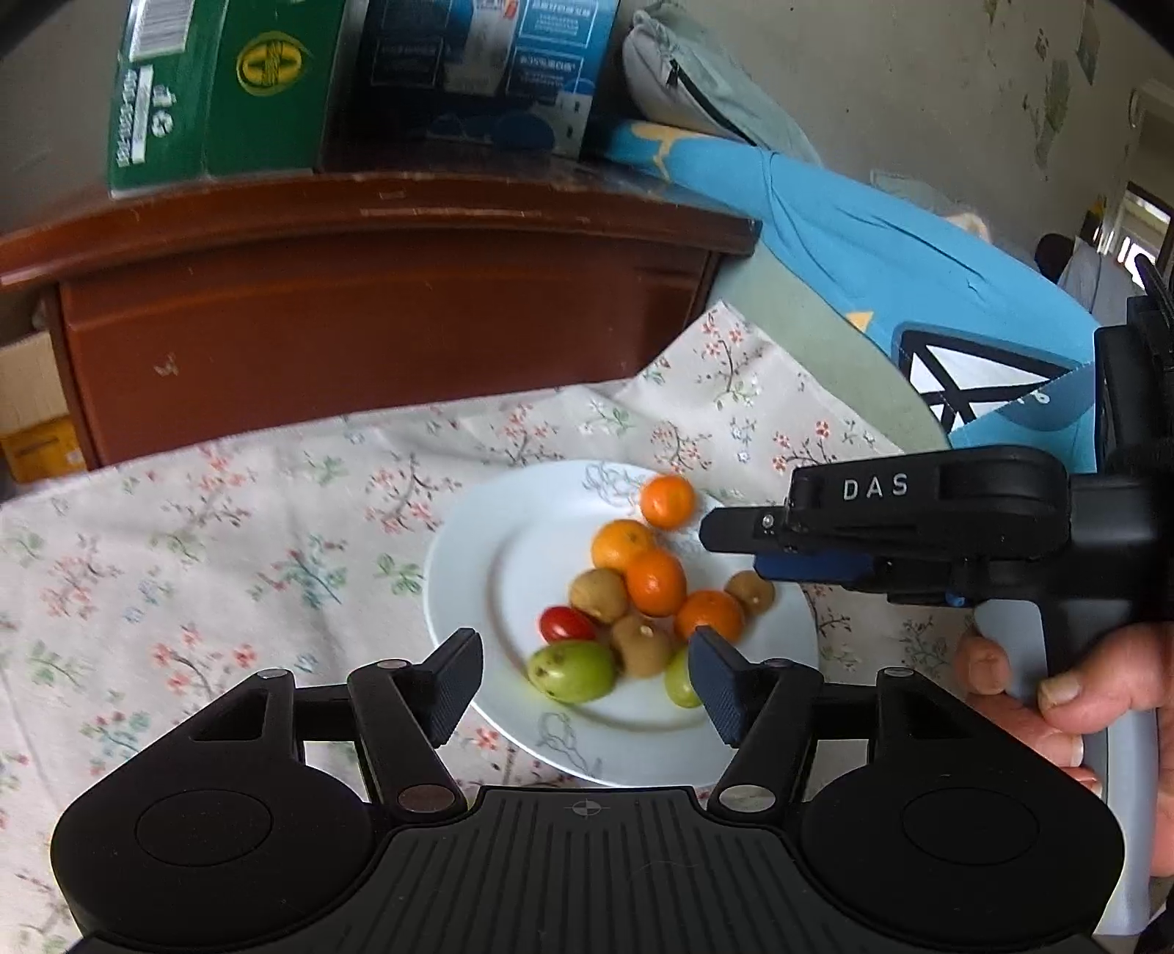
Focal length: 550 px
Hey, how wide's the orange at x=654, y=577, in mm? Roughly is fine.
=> About 27 mm across.
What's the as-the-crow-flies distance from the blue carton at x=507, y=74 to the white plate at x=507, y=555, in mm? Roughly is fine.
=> approx 438 mm
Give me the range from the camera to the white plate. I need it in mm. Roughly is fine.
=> 282 mm from the camera.
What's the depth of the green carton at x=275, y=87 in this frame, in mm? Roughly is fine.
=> The camera is 162 mm from the green carton at x=275, y=87.
